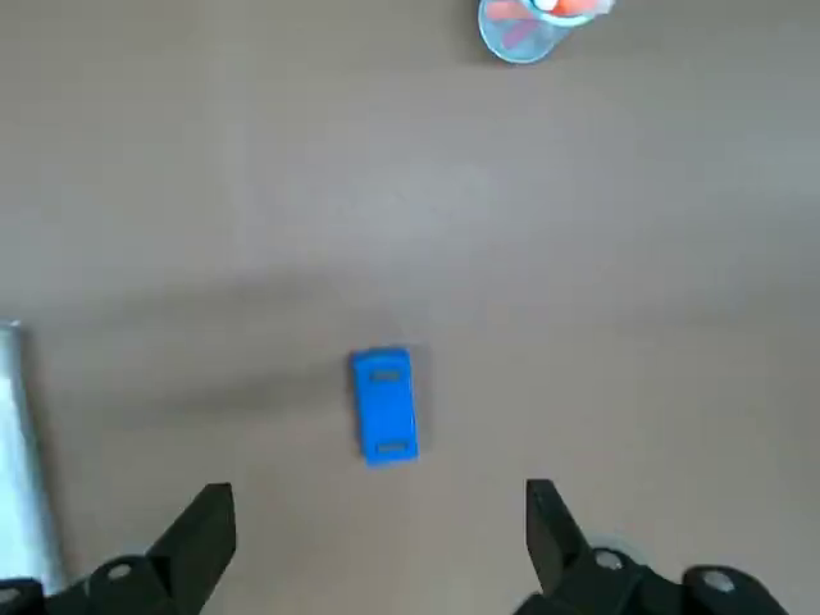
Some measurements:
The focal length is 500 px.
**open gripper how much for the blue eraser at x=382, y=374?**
5.4 cm.

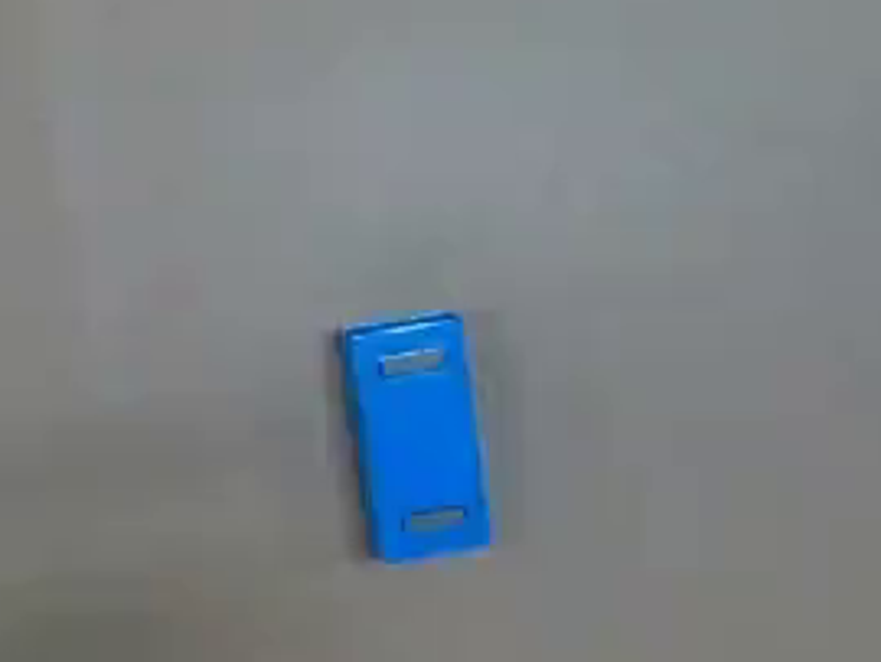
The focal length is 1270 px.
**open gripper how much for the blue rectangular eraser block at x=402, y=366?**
5.4 cm.

